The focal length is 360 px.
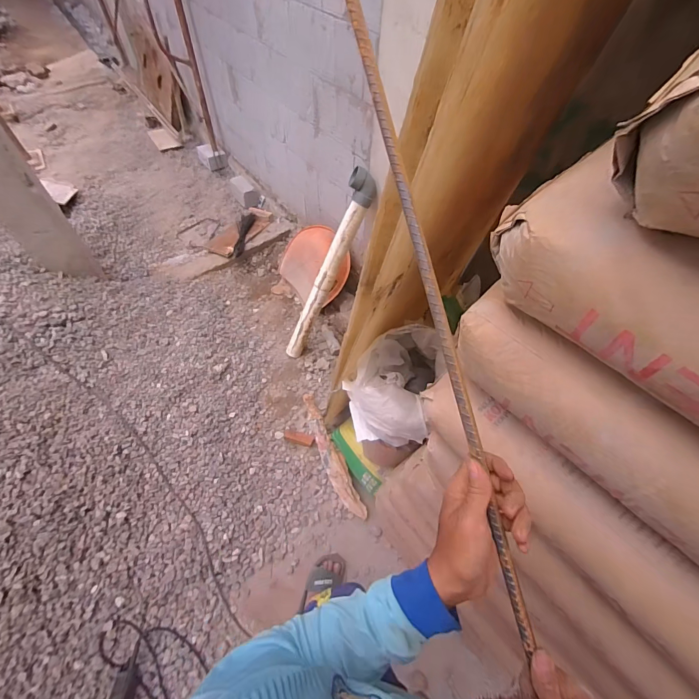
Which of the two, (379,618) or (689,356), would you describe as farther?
(379,618)

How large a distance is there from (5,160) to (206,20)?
144.8 centimetres

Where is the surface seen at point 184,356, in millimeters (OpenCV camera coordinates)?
(-777, 32, 1674)

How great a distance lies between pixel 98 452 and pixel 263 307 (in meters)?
1.101

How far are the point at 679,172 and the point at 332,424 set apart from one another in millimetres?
1470

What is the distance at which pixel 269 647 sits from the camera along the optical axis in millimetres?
354

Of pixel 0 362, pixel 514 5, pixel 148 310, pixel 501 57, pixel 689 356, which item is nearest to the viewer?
pixel 689 356

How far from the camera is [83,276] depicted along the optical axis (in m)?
1.756

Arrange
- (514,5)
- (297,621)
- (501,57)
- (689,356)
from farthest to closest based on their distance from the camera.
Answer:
(297,621)
(501,57)
(514,5)
(689,356)

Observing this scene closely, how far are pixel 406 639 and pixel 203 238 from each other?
255.8 cm

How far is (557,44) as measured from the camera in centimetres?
43.0

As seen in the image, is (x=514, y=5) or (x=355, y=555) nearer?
(x=514, y=5)

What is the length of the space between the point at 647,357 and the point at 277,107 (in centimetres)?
214.5

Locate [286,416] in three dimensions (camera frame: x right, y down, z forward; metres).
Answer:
(-0.296, 0.315, 1.680)

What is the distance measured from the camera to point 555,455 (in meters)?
0.439

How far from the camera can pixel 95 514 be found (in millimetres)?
1165

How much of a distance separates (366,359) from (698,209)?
2.461 feet

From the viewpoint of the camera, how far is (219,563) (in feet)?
4.077

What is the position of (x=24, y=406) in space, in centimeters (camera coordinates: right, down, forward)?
(-114.4, 20.0, 125.2)

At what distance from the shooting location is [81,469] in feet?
3.997

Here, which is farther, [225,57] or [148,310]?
[225,57]

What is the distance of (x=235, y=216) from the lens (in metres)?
2.530

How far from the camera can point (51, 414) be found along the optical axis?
4.193ft
